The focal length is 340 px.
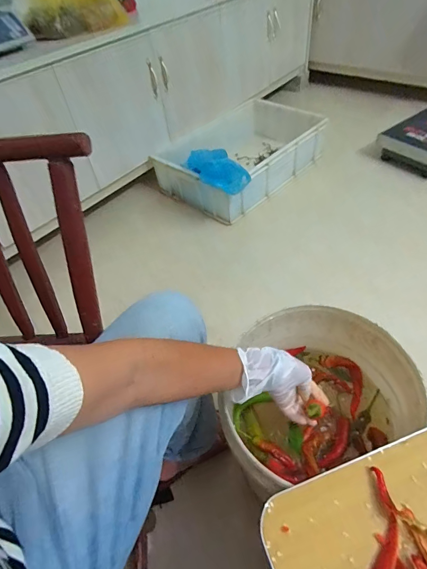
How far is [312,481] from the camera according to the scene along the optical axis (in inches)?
16.40

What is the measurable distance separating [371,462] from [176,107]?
1.45 metres

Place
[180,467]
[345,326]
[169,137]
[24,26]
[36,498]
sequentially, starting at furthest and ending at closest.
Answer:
[169,137], [24,26], [180,467], [345,326], [36,498]

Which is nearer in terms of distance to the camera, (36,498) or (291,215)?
(36,498)

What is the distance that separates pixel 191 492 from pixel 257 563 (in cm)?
18.7

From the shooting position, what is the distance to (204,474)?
75.8 cm

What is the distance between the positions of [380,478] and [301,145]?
1315 millimetres

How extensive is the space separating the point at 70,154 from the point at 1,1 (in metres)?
0.98

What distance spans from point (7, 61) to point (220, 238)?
2.725 ft

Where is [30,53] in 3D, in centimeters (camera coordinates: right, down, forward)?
(-53.8, -68.3, 105.0)

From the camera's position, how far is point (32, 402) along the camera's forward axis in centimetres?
23.9

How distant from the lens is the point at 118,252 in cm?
127.5

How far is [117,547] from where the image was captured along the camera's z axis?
376 millimetres

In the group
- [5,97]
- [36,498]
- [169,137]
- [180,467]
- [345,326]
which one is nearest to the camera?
[36,498]

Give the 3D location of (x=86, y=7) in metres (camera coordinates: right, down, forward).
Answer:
(-0.411, -0.899, 1.150)

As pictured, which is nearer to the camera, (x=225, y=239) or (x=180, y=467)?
(x=180, y=467)

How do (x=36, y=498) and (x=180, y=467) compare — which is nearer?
(x=36, y=498)

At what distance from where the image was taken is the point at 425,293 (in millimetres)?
1062

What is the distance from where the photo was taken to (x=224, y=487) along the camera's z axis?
73.9 centimetres

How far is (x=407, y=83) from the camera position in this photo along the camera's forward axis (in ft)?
6.11

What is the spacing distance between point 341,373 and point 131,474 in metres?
0.45

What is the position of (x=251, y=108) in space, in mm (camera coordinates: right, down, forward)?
(180, -806, 1582)

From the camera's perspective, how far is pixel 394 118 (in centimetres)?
204.0
